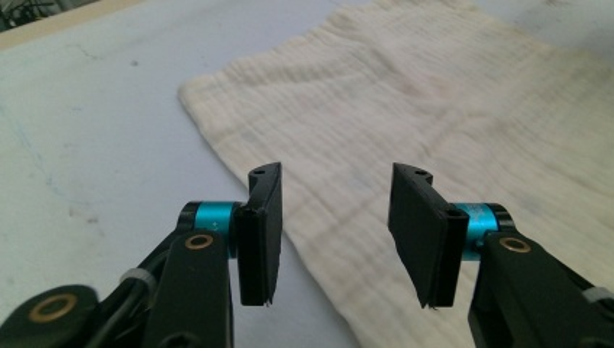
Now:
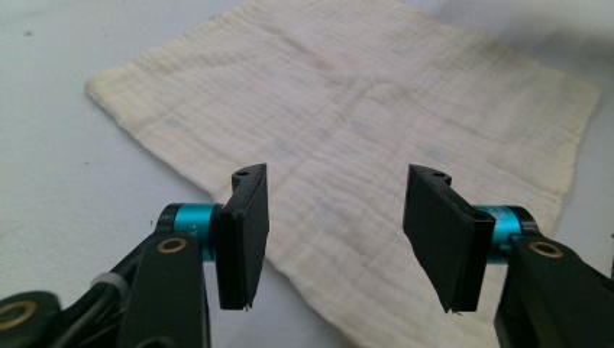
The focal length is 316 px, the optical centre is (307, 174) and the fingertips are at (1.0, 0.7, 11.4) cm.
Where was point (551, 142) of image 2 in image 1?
out of view
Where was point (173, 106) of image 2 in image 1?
[251, 120]
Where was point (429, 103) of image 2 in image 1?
[529, 142]
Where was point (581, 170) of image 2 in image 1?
out of view
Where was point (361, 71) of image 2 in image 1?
[452, 100]
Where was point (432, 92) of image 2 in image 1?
[533, 128]
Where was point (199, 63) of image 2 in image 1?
[283, 77]
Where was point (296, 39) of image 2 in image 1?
[384, 54]
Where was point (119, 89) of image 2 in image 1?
[206, 97]
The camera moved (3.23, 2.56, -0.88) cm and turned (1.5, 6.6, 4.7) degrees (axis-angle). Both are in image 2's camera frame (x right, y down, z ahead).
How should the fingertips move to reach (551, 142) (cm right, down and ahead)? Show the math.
In image 1: out of view, so can't triangulate
Depth ~ 22.0 cm
Right of the camera ~ 17.2 cm
Down from the camera ~ -2.2 cm
Offset = (right, down, depth) - fingertips = (17.2, -2.2, 22.0) - (1.0, 0.7, 11.4) = (16.2, -2.9, 10.6) cm
Is that point where the fingertips would close? no
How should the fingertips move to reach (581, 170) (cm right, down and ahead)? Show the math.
In image 1: out of view, so can't triangulate
Depth ~ 20.7 cm
Right of the camera ~ 18.2 cm
Down from the camera ~ -0.2 cm
Offset = (right, down, depth) - fingertips = (18.2, -0.2, 20.7) - (1.0, 0.7, 11.4) = (17.2, -0.9, 9.3) cm
Is that point where the fingertips would close? no
